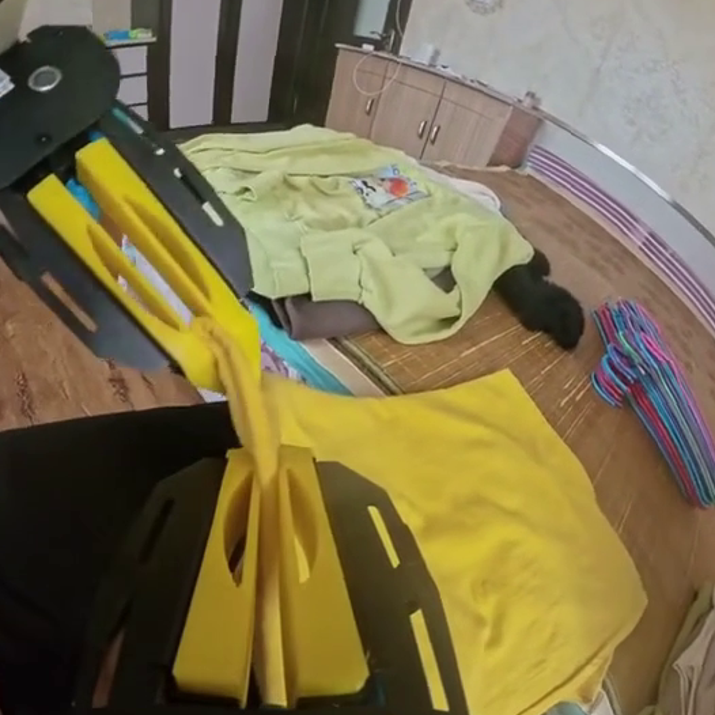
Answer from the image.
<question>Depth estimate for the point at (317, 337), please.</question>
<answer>57 cm, roughly.</answer>
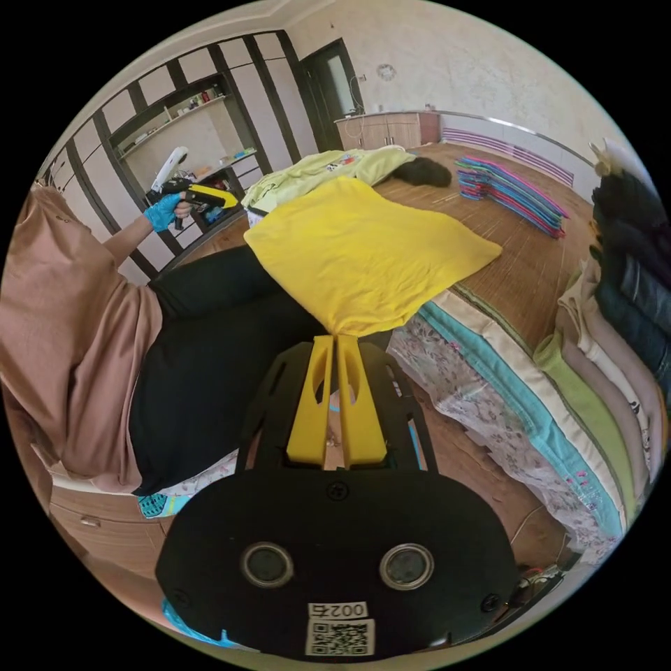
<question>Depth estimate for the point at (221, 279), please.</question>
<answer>41 cm, roughly.</answer>
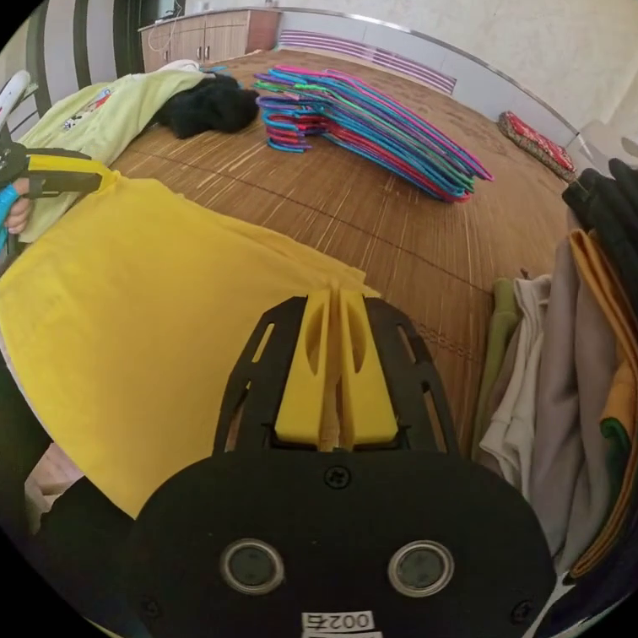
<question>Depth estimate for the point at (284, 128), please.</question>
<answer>33 cm, roughly.</answer>
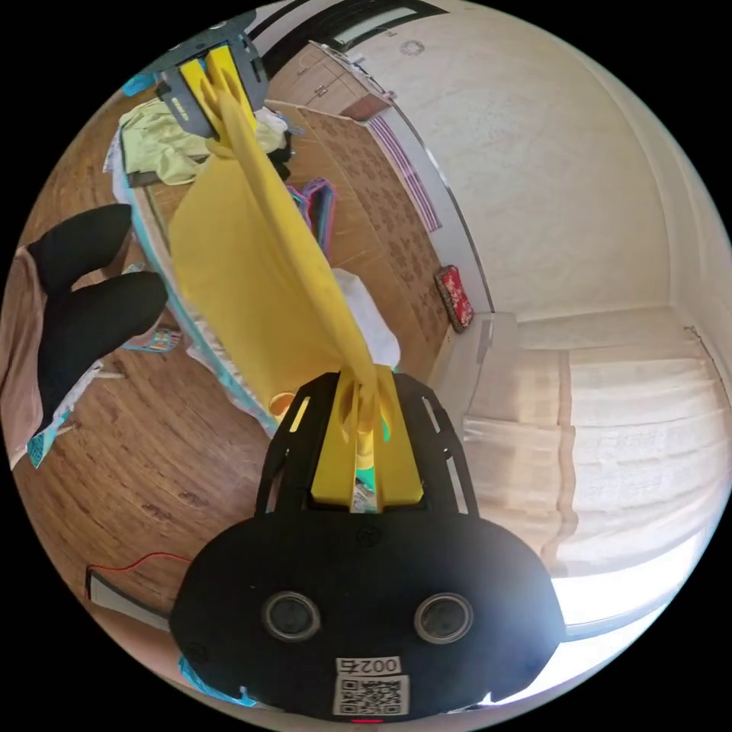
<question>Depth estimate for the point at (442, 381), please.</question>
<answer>171 cm, roughly.</answer>
